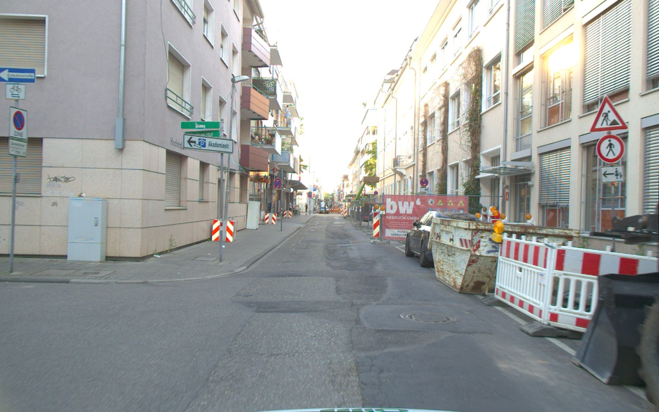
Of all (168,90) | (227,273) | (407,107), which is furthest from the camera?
(407,107)

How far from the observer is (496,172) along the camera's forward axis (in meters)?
21.8

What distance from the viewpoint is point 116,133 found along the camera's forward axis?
43.5 ft

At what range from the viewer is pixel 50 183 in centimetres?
1321

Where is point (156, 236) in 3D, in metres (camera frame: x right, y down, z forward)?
(-4.62, 0.84, 14.33)

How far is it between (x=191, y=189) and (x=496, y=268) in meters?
11.3

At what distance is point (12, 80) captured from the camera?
1122cm

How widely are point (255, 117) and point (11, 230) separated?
1840 cm

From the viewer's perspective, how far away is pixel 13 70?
36.8 feet

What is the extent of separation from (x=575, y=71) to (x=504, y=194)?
23.1 feet

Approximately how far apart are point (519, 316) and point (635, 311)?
324cm

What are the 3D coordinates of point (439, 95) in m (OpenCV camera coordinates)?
(6.92, -6.72, 36.52)

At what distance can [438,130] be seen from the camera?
36.9 meters

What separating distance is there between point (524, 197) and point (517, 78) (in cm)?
449

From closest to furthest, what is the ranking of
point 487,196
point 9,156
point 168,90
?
1. point 9,156
2. point 168,90
3. point 487,196

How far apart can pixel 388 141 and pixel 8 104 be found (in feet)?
179

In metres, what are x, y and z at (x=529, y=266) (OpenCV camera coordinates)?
(2.72, 0.85, 7.73)

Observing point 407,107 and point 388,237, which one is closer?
point 388,237

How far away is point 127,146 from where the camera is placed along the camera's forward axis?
43.6 feet

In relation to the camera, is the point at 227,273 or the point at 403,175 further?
the point at 403,175

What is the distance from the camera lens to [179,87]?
56.2 ft

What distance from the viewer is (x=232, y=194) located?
26.5 m

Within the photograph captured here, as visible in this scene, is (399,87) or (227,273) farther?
(399,87)
